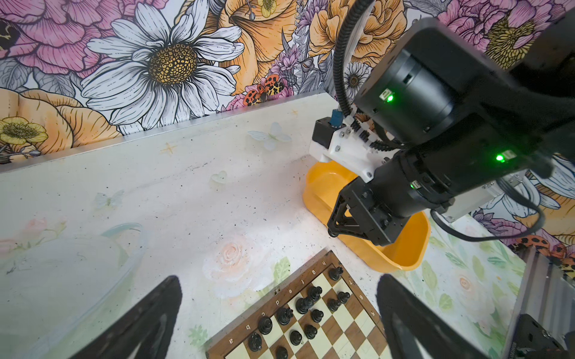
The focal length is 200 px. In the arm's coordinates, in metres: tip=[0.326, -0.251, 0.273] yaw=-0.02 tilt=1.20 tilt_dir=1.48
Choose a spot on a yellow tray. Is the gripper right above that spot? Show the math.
Yellow tray: at (328, 176)
Going straight down, the gripper lands at: (243, 340)
Offset right in the image ≈ 0.175 m
Offset up in the image ≈ 0.305 m
Image right, in the arm's axes = (cos(yaw), sin(yaw)) = (cos(-0.02), sin(-0.02)) = (1.000, -0.020)
Image up, in the arm's axes = (-sin(yaw), cos(yaw)) = (0.020, 1.000)
Move = offset right · image right + offset up · image up = 0.175 · (1.000, -0.020) + 0.305 · (0.020, 1.000) = (0.181, 0.301) m
Goal = tip + move = (0.326, -0.251) + (0.181, 0.301) = (0.507, 0.050) m
Distance to move = √(0.181² + 0.301²) = 0.351 m
Lined up (within 0.02 m)? 0.351 ≥ 0.02, so no
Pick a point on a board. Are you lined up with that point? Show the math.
Board: at (350, 337)
Going straight down, the gripper lands at: (243, 340)
Offset right in the image ≈ 0.158 m
Offset up in the image ≈ 0.005 m
Image right, in the arm's axes = (cos(yaw), sin(yaw)) = (cos(-0.02), sin(-0.02)) = (1.000, -0.020)
Image up, in the arm's axes = (-sin(yaw), cos(yaw)) = (0.020, 1.000)
Move = offset right · image right + offset up · image up = 0.158 · (1.000, -0.020) + 0.005 · (0.020, 1.000) = (0.158, 0.002) m
Goal = tip + move = (0.326, -0.251) + (0.158, 0.002) = (0.484, -0.249) m
Distance to move = √(0.158² + 0.002²) = 0.158 m
Lined up (within 0.02 m)? 0.158 ≥ 0.02, so no
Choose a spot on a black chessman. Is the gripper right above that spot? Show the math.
Black chessman: at (336, 272)
Going straight down, the gripper lands at: (243, 340)
Offset right in the image ≈ 0.142 m
Offset up in the image ≈ 0.084 m
Image right, in the arm's axes = (cos(yaw), sin(yaw)) = (cos(-0.02), sin(-0.02)) = (1.000, -0.020)
Image up, in the arm's axes = (-sin(yaw), cos(yaw)) = (0.020, 1.000)
Move = offset right · image right + offset up · image up = 0.142 · (1.000, -0.020) + 0.084 · (0.020, 1.000) = (0.144, 0.081) m
Goal = tip + move = (0.326, -0.251) + (0.144, 0.081) = (0.470, -0.170) m
Distance to move = √(0.144² + 0.081²) = 0.165 m
Lined up (within 0.02 m)? 0.165 ≥ 0.02, so no
